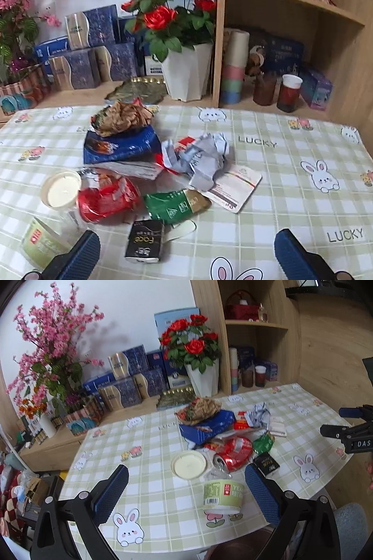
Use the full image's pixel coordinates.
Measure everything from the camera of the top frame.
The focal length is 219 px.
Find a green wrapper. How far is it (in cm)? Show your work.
Position in the image: (175, 207)
Edges: (175, 190), (179, 223)
Size in the image = √((179 − 175)² + (223 − 190)²) = 33 px
Physical size ≈ 5.0 cm
Distance = focal length × physical size / size in the image = 219 × 5.0 / 33 = 33.2 cm
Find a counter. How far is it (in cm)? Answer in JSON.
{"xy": [311, 193], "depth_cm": 37.3}
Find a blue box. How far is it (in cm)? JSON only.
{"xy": [120, 147], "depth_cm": 40.8}
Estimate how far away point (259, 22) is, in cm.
67.6
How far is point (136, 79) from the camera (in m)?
0.80
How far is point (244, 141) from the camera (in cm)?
47.9
